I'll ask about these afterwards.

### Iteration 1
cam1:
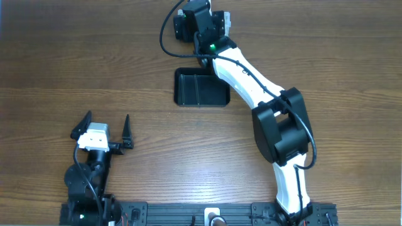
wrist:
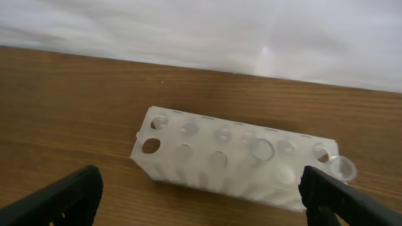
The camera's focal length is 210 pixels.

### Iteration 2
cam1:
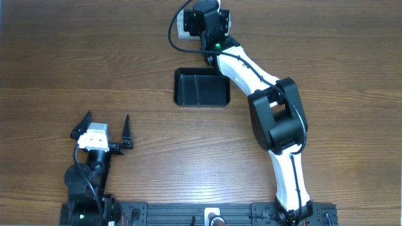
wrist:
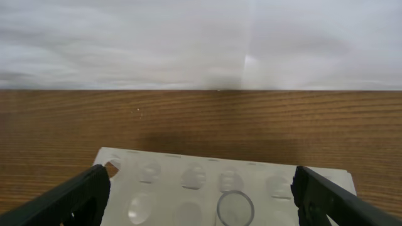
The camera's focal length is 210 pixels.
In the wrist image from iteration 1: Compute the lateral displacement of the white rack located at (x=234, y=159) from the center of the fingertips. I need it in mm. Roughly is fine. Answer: Right: 24 mm
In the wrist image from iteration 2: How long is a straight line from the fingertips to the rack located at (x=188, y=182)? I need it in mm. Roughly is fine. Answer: About 45 mm
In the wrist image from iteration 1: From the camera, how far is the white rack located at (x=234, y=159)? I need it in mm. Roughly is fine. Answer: About 177 mm
